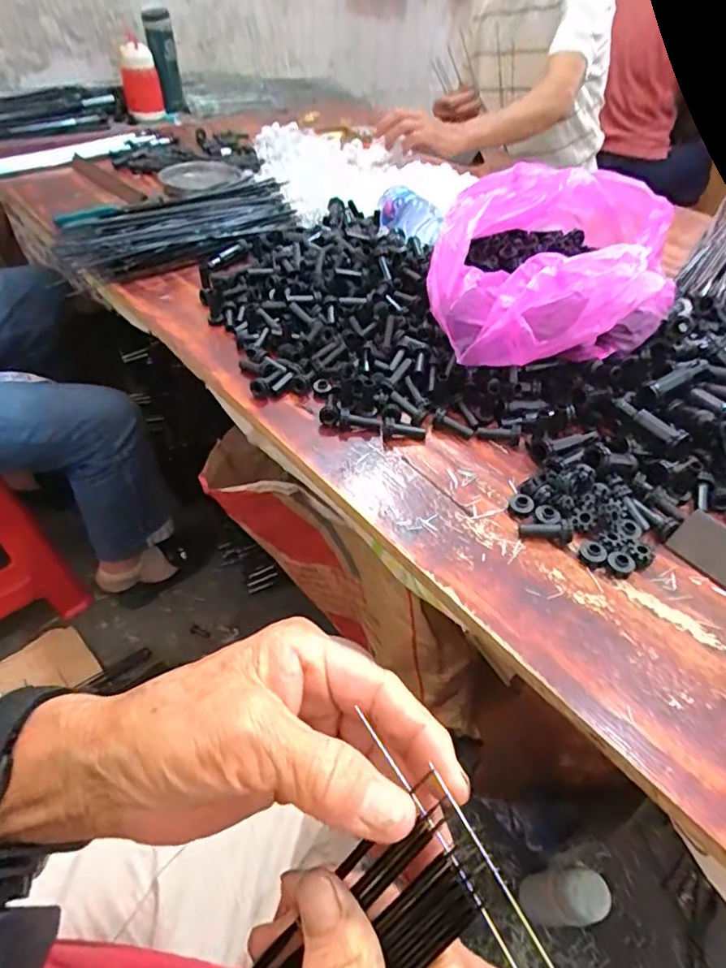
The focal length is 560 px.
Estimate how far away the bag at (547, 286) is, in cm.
55.3
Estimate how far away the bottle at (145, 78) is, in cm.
125.8
